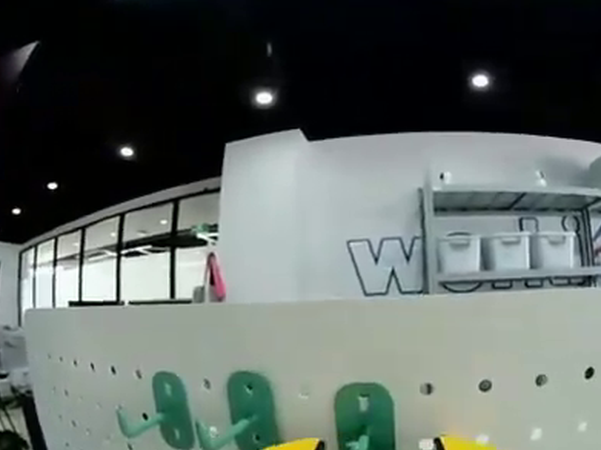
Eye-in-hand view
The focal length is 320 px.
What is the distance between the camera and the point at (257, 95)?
About 2360 millimetres.
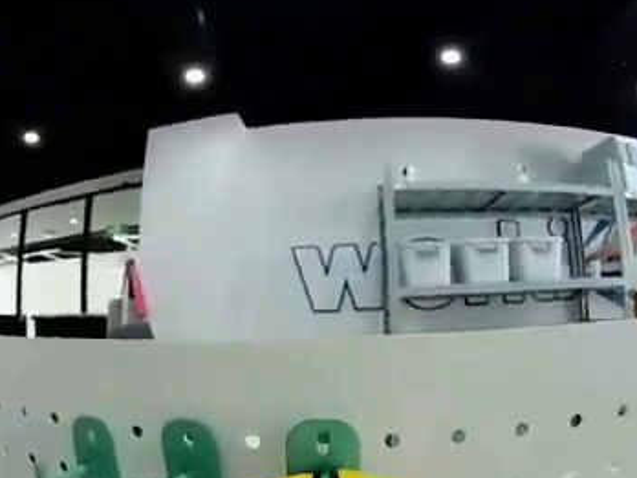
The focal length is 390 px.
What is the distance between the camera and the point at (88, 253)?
About 3320 millimetres.
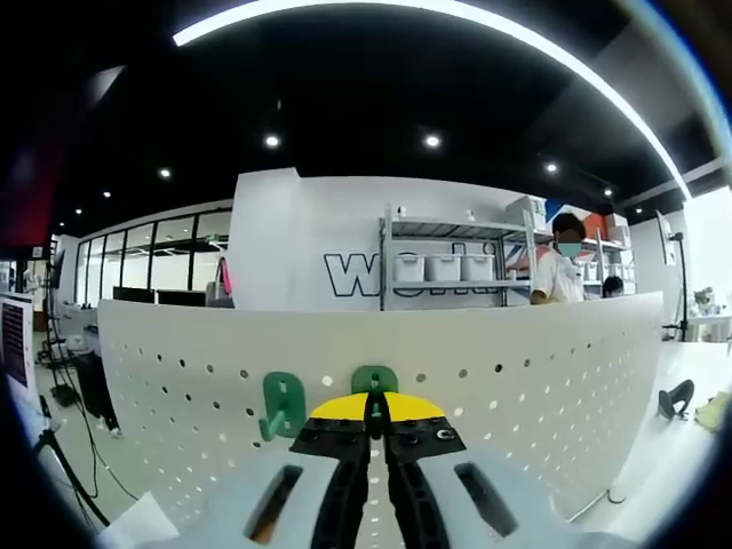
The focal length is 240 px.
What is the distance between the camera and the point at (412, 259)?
About 2056 millimetres.
